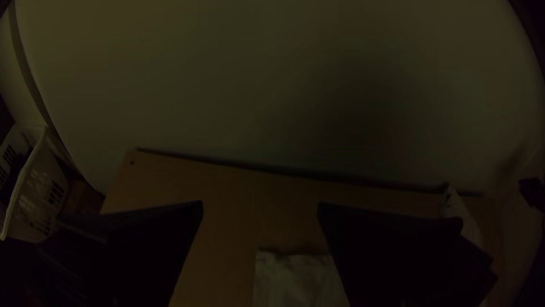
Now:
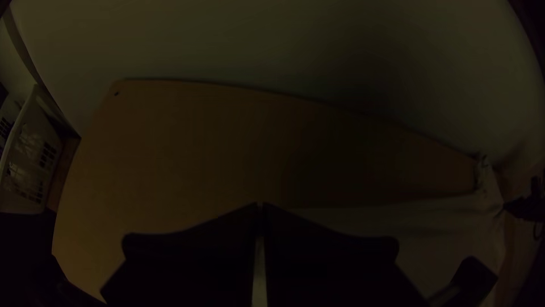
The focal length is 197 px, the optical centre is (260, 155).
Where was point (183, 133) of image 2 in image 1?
[188, 201]
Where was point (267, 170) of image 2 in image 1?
[246, 228]
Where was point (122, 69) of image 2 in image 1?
[133, 139]
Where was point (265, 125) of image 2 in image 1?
[245, 196]
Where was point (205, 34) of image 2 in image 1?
[200, 126]
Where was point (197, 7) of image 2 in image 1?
[193, 106]
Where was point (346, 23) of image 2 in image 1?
[302, 117]
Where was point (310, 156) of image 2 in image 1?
[277, 217]
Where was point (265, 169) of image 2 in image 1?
[245, 227]
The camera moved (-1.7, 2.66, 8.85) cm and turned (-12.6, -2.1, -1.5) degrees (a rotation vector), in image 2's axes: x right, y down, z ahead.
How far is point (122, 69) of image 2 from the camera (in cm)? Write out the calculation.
Match in image 1: (133, 139)
Lens distortion: too large to triangulate
Depth by eye ≈ 22.3 cm
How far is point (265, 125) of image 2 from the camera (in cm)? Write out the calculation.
Match in image 1: (245, 196)
Lens distortion: small
Without the rotation = (245, 196) rotated by (12.6, 2.1, 1.5) degrees = (252, 152)
Parallax in y = 152 - 125 = 27 px
Pixels from centre = 152 - 155 = -3 px
Depth = (focal length × move down - pixels from centre × move ahead) / parallax = (197 × 2.66 - (-3) × 8.85) / 27 = (524.02 - (-26.55)) / 27 = 550.57 / 27 = 20.4 cm
